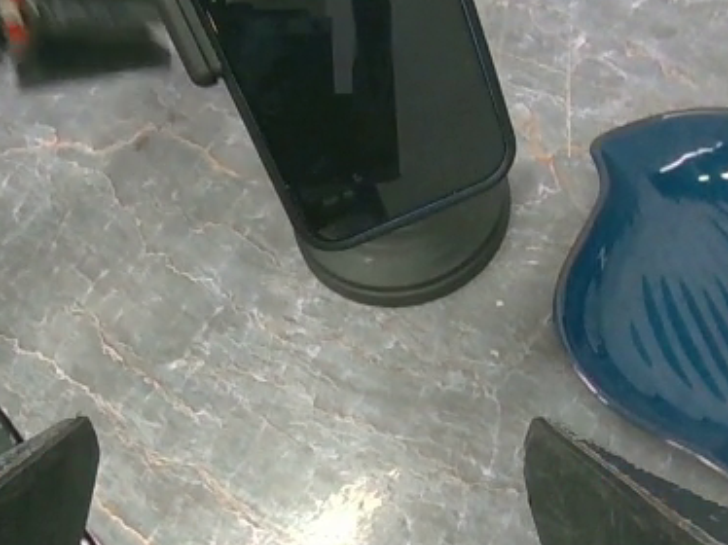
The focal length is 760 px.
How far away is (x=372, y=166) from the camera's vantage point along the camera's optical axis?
242 mm

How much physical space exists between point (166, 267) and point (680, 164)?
0.865 feet

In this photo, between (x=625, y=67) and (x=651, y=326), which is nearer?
(x=651, y=326)

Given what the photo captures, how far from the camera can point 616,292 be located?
0.346 meters

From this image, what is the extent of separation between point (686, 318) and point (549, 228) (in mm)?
79

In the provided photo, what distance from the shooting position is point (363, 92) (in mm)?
232

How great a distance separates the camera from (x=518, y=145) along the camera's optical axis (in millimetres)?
414

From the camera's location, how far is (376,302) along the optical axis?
37.8 centimetres

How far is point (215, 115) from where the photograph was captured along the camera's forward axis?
18.36 inches

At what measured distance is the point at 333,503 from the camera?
335mm

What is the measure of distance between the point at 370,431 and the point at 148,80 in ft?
0.921

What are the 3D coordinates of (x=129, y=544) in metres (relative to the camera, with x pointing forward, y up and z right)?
(0.342, -0.127, -0.110)

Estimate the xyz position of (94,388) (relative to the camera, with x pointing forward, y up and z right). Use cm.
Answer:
(38.6, -6.0, -14.1)

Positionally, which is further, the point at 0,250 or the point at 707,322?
the point at 0,250

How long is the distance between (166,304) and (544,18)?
270 millimetres

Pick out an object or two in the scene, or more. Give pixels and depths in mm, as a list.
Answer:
- phone [351,37]: 225 mm

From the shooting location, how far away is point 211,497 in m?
0.346

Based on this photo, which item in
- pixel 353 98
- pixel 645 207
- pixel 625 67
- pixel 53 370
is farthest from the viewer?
pixel 625 67
